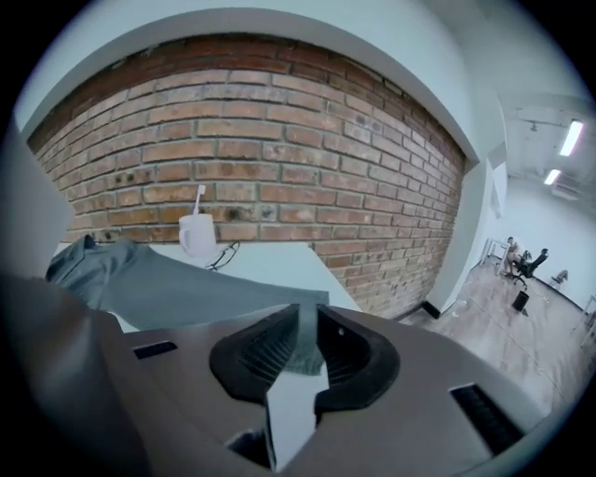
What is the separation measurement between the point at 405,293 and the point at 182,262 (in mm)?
1217

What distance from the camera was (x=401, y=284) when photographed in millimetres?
782

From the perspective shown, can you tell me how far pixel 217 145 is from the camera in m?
0.30

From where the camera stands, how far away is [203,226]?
0.29 meters

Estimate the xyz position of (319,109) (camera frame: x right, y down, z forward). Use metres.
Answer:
(0.044, -0.392, 0.340)

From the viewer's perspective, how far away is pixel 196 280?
21.3 cm

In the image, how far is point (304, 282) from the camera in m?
0.27

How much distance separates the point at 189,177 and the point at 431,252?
134.4 centimetres

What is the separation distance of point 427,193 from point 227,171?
91.2 cm

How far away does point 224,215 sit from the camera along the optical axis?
0.36 m

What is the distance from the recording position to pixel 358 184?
0.46 m

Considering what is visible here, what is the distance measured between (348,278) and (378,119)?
0.65 metres

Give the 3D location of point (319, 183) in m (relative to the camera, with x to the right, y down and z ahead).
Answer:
(0.045, -0.170, 0.419)

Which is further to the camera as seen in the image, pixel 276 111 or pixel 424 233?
pixel 424 233

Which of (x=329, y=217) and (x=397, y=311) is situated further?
(x=397, y=311)

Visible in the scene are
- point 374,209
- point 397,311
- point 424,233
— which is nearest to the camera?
point 374,209

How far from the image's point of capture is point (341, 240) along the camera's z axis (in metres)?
0.51

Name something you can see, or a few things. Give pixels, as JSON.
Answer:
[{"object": "sleeve cuff", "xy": [299, 349]}]
